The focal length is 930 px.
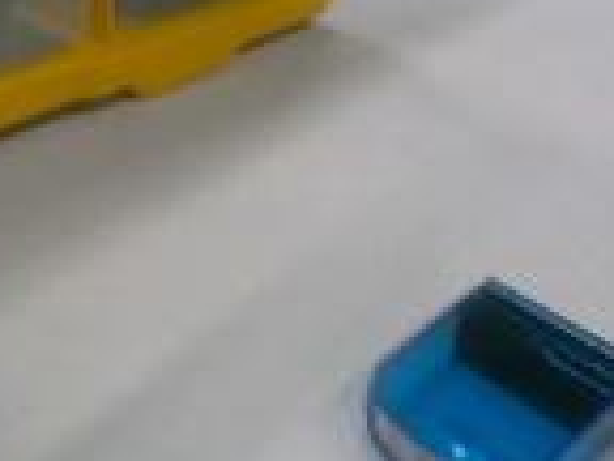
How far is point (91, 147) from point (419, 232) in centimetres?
12.5

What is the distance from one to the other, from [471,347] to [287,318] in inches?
2.23

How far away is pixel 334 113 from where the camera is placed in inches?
15.03

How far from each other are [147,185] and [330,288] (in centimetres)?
8.1

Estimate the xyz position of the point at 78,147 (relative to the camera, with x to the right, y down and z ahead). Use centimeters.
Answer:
(-8.4, -3.1, 34.2)

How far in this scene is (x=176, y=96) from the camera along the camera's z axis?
382 mm

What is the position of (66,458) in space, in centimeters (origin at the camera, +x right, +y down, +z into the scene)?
(-5.7, 5.4, 22.2)

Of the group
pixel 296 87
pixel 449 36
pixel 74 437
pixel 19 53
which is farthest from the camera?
pixel 449 36

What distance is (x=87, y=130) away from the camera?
35.2cm

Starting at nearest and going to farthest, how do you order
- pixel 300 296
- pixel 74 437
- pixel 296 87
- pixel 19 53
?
1. pixel 74 437
2. pixel 300 296
3. pixel 19 53
4. pixel 296 87

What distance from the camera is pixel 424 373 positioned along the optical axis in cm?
23.8

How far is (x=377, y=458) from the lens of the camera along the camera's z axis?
0.753 feet

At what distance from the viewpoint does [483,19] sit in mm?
482

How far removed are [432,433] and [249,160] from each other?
0.156m

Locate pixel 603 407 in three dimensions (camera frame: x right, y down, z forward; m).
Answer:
(0.071, 0.042, 0.223)

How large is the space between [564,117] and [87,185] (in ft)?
0.663

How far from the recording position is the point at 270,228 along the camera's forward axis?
309 millimetres

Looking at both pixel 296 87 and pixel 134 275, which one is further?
pixel 296 87

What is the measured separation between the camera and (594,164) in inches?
14.24

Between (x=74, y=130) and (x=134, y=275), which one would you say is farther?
(x=74, y=130)

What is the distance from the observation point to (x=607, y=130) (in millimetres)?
385

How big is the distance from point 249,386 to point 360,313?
4.5cm
